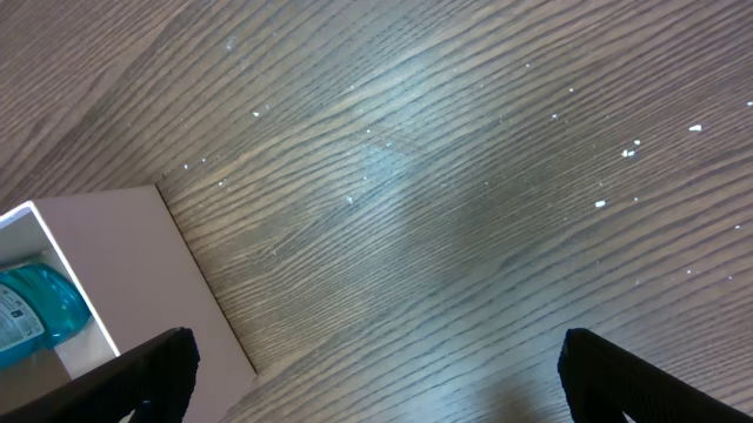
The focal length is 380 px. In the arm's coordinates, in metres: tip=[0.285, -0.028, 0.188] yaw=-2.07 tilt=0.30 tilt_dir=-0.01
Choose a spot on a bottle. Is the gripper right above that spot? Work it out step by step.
Bottle: at (45, 313)
Going straight down, the gripper lands at: (412, 214)
Error right in the image ≈ -0.302 m
Error up in the image ≈ -0.088 m
Image right, in the arm's axes = (cos(yaw), sin(yaw)) = (cos(-2.07), sin(-2.07)) = (-0.479, -0.878)
Image up, in the arm's axes = (-sin(yaw), cos(yaw)) = (0.878, -0.479)
Move = error right × image right + error up × image up = -0.302 × (-0.479, -0.878) + (-0.088) × (0.878, -0.479) = (0.067, 0.307) m
Goal = tip + move = (0.285, -0.028) + (0.067, 0.307) = (0.352, 0.279) m
Length of the move = √(0.067² + 0.307²) = 0.314 m
Lined up (within 0.02 m)? 0.314 ≥ 0.02, so no
